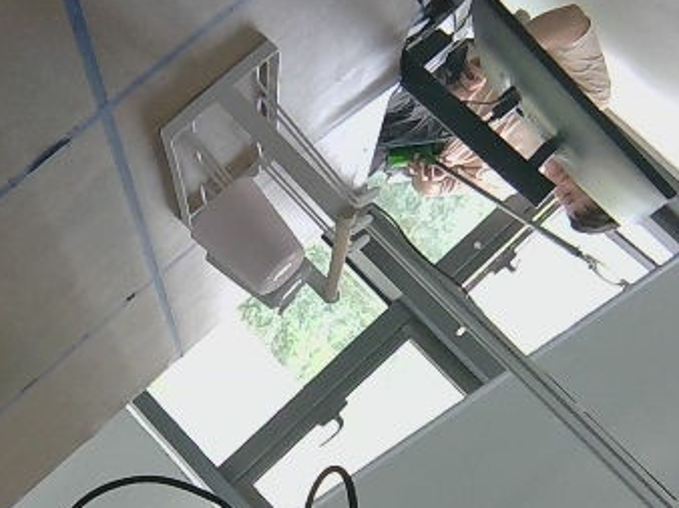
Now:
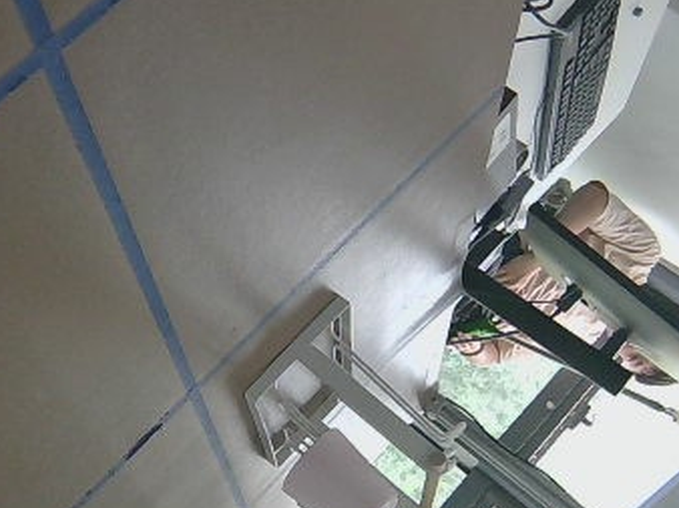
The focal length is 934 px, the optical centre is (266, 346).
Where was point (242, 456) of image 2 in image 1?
[155, 209]
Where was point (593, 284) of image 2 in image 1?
[531, 82]
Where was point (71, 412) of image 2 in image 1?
out of view
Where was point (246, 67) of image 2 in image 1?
out of view
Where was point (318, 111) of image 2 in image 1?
out of view
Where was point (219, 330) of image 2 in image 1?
[135, 41]
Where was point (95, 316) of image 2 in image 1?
out of view
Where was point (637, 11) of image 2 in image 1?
out of view
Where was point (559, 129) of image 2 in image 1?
out of view
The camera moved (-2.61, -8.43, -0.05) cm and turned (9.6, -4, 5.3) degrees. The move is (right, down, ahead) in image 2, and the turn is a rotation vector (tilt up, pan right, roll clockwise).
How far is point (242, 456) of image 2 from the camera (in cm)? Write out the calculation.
Same point in image 1: (155, 209)
Lens distortion: small
With the camera's turn undone = (155, 209) rotated by (-9.6, 4, -5.3) degrees = (217, 374)
Disparity in y = 374 - 456 = -82 px
Pixels from centre = 374 - 346 = 28 px
Depth = (focal length * move down - pixels from centre * move ahead) / disparity = (934 * (-8.43) - 28 * (-0.05)) / (-82) = (-7873.62 - (-1.4)) / (-82) = -7872.22 / (-82) = 96.0 cm
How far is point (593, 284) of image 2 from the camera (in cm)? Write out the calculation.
Same point in image 1: (531, 82)
Lens distortion: small
With the camera's turn undone = (531, 82) rotated by (-9.6, 4, -5.3) degrees = (574, 215)
Disparity in y = 215 - 284 = -69 px
Pixels from centre = 215 - 346 = -131 px
Depth = (focal length * move down - pixels from centre * move ahead) / disparity = (934 * (-8.43) - (-131) * (-0.05)) / (-69) = (-7873.62 - 6.55) / (-69) = -7880.17 / (-69) = 114.2 cm
